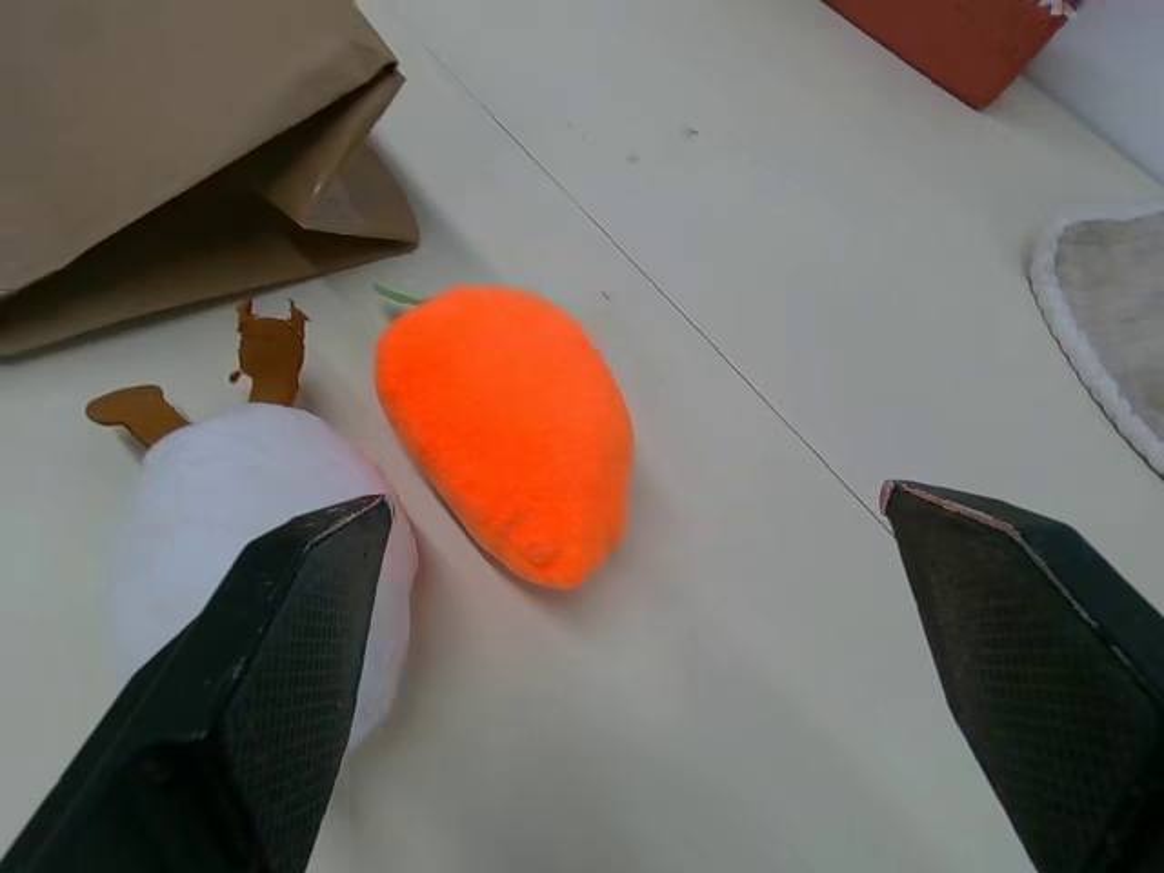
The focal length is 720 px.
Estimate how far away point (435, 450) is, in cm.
19.6
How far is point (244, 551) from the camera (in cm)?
7.7
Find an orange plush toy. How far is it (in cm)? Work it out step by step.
Location: (495, 390)
Opposite edges: (434, 300), (609, 553)
Span in pixels = √((609 − 434)² + (553 − 300)²) = 308 px
True span ≈ 8.8 cm
Depth = focal length × true span ÷ span in pixels = 720 × 8.8 ÷ 308 = 20.6 cm
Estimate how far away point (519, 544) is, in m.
0.19
